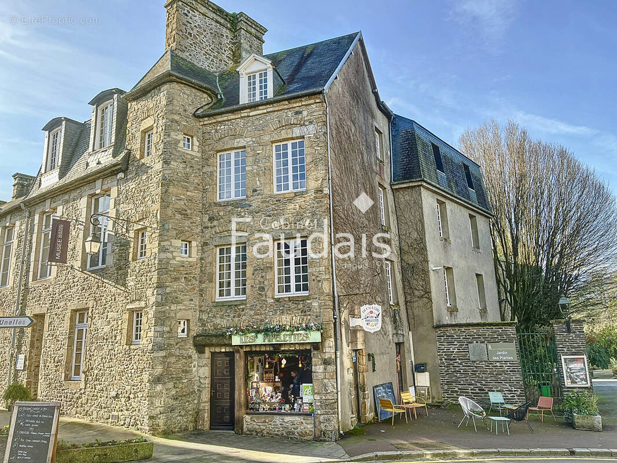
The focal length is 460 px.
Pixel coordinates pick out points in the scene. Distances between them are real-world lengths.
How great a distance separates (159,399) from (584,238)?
19.9 m

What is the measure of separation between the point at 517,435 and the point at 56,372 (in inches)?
534

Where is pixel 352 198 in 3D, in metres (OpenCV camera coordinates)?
(1.31, -0.97, 13.72)

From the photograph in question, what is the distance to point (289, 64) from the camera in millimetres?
15594

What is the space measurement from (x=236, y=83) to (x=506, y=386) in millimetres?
12946

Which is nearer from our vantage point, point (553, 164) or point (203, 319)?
point (203, 319)

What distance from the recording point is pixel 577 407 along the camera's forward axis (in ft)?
39.1

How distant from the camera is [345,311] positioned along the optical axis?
1179 centimetres

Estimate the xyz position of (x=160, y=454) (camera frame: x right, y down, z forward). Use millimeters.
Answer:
(-3023, 4532, 9414)

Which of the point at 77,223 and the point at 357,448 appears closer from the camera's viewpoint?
the point at 357,448

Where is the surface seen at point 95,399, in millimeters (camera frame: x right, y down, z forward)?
(-6017, 4756, 13078)

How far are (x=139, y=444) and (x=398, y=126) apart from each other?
15.3 m

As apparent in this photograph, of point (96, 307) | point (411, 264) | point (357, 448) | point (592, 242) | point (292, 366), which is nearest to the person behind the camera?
point (357, 448)

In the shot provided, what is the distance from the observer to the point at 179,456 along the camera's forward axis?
921cm

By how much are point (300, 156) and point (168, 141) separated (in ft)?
12.3

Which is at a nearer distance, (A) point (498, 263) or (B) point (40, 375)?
(B) point (40, 375)

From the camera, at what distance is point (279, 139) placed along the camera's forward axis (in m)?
12.9

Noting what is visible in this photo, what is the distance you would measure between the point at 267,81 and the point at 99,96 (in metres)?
6.55

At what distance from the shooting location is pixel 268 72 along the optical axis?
1370 cm

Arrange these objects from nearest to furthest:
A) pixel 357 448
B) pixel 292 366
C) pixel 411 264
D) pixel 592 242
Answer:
pixel 357 448
pixel 292 366
pixel 411 264
pixel 592 242

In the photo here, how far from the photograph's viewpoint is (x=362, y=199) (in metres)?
14.5

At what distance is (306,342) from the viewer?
36.4ft

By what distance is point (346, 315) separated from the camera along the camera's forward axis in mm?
11883
